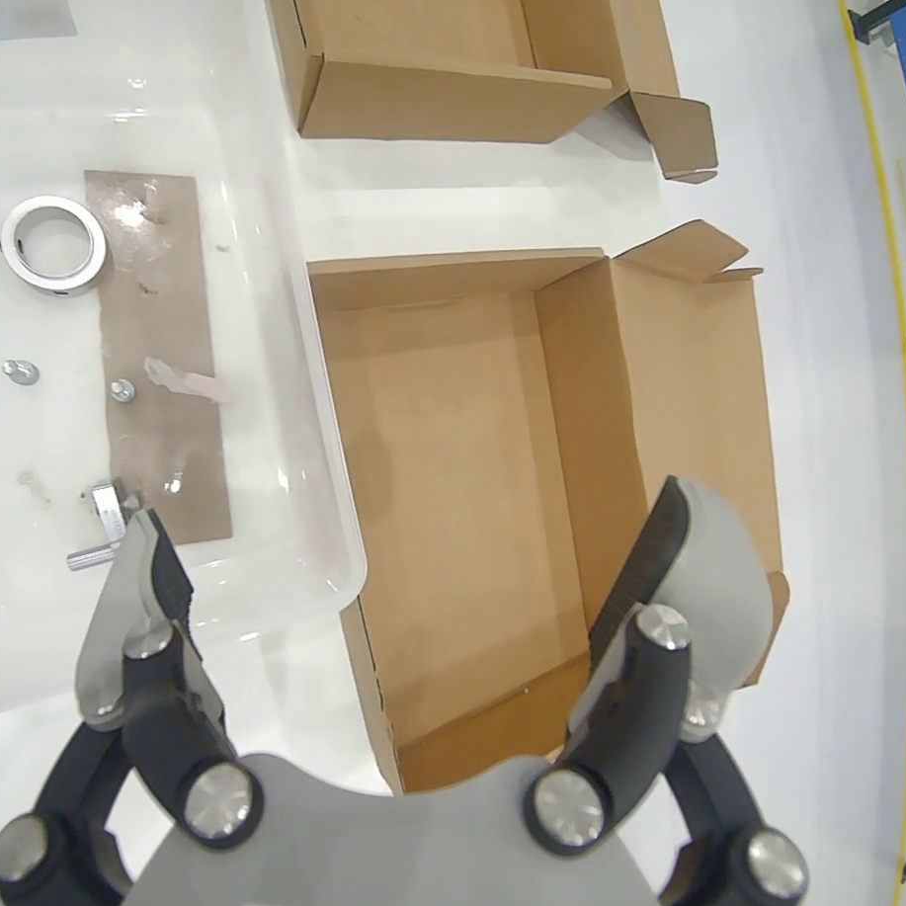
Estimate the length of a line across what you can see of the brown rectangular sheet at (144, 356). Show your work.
True span ≈ 6.0 cm
Edge pixels: (103, 361), (211, 349)
Span in pixels = sqrt((211 - 103)^2 + (361 - 349)^2) = 109 px
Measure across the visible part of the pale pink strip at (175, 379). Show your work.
True span ≈ 5.0 cm
Edge pixels: (144, 369), (229, 396)
Span in pixels = sqrt((229 - 144)^2 + (396 - 369)^2) = 89 px
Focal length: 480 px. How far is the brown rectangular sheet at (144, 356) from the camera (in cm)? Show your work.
Depth = focal length * true span / span in pixels = 480 * 6.0 / 109 = 26.4 cm
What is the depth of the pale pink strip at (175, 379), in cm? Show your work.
Depth = focal length * true span / span in pixels = 480 * 5.0 / 89 = 27.0 cm
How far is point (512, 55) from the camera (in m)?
0.350
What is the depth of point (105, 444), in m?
0.261
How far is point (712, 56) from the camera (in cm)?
149.6
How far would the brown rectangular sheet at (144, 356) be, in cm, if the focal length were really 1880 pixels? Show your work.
Depth = focal length * true span / span in pixels = 1880 * 6.0 / 109 = 103.5 cm
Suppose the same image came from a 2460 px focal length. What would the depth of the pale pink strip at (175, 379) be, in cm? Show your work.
Depth = focal length * true span / span in pixels = 2460 * 5.0 / 89 = 138.2 cm
